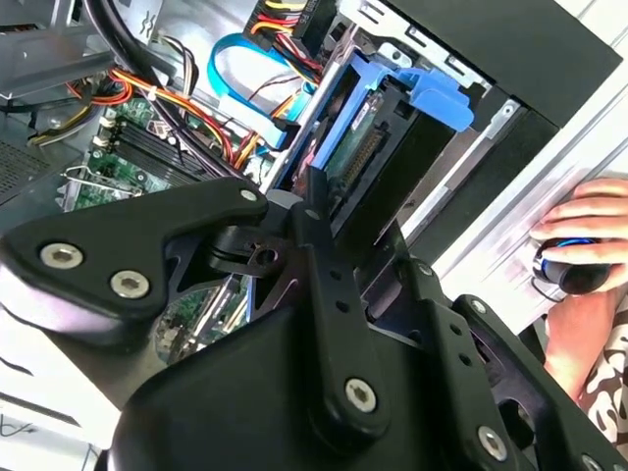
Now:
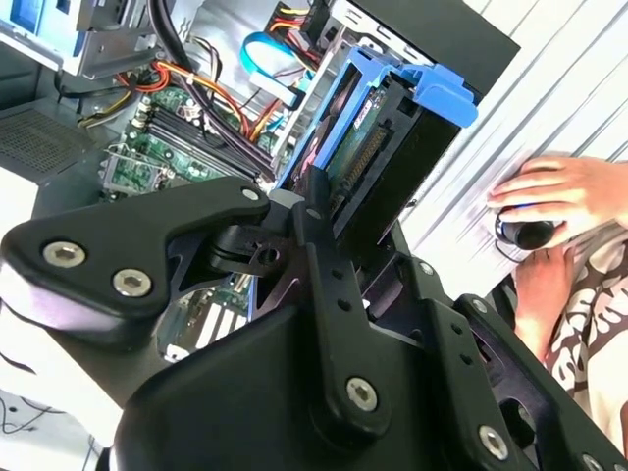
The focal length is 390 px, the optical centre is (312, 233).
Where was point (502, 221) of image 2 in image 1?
[545, 258]
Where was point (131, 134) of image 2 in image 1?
[96, 154]
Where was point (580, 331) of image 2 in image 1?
[621, 372]
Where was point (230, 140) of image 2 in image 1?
[208, 167]
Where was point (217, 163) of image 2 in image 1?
hidden
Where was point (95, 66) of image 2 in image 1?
[20, 78]
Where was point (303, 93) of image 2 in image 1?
[297, 127]
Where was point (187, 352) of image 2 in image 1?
hidden
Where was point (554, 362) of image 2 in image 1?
[590, 405]
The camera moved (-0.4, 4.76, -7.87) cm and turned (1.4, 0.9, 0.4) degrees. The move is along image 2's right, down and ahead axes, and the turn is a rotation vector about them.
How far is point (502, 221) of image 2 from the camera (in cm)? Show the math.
Same point in image 1: (545, 258)
Lens distortion: small
Corrected for the turn = (545, 258) rotated by (-1.4, -0.9, -0.4) degrees = (537, 266)
Parallax in y = 266 - 221 = 45 px
Pixels from centre = 266 - 233 = 33 px
Depth = (focal length × move down - pixels from centre × move ahead) / parallax = (390 × 4.76 - 33 × (-7.87)) / 45 = (1856.4 - (-259.71)) / 45 = 2116.11 / 45 = 47.0 cm
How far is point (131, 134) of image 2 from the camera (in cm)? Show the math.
Same point in image 1: (96, 154)
Lens distortion: small
Corrected for the turn = (96, 154) rotated by (-1.4, -0.9, -0.4) degrees = (88, 165)
Parallax in x = 88 - 131 = -43 px
Pixels from centre = 88 - 312 = -224 px
Depth = (focal length × move right - pixels from centre × move ahead) / parallax = (390 × (-0.4) - (-224) × (-7.87)) / (-43) = (-156 - 1762.88) / (-43) = -1918.88 / (-43) = 44.6 cm
